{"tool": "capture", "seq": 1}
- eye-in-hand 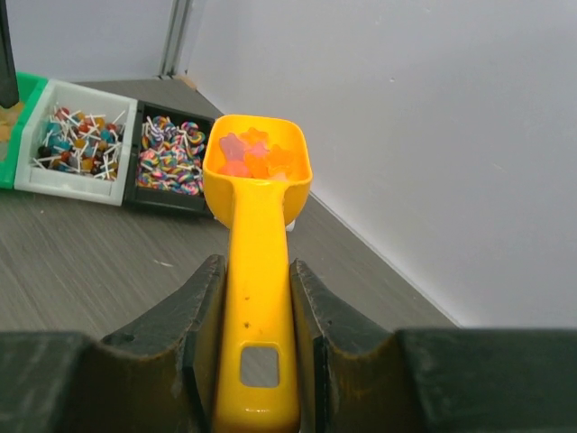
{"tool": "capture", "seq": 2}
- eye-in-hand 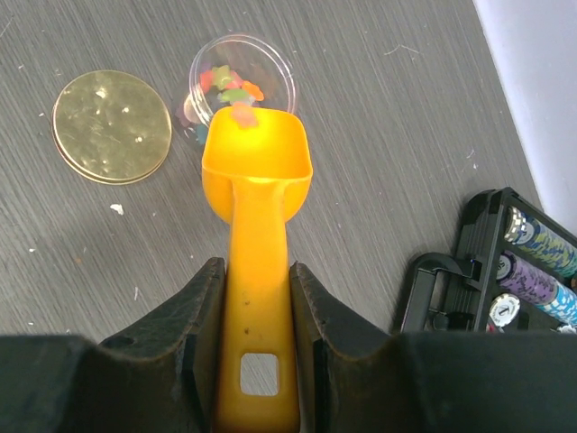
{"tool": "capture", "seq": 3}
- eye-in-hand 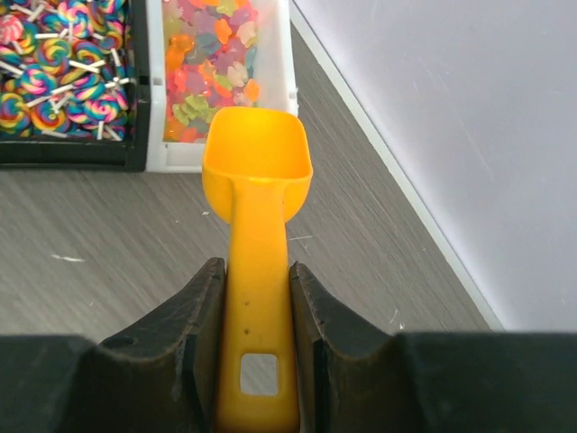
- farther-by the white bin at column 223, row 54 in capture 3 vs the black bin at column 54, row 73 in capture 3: 0.076 meters
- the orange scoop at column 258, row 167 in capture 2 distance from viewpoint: 0.214 meters
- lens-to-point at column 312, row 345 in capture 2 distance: 0.074 meters
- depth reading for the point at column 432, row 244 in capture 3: 0.492 meters
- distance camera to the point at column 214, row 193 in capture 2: 0.196 meters
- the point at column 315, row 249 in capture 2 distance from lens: 0.370 meters
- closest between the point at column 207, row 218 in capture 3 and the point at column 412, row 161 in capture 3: the point at column 207, row 218 in capture 3
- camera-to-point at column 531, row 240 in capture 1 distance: 0.545 meters
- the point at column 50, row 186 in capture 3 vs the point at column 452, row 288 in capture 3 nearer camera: the point at column 50, row 186 in capture 3
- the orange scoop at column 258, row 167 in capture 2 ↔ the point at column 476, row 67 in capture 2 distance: 0.428 meters
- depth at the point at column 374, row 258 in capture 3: 0.451 meters
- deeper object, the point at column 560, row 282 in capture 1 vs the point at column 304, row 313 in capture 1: the point at column 560, row 282 in capture 1
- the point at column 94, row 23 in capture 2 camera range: 0.286 meters
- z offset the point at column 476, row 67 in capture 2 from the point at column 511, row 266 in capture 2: 0.099 meters
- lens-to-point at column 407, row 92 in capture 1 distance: 0.598 meters
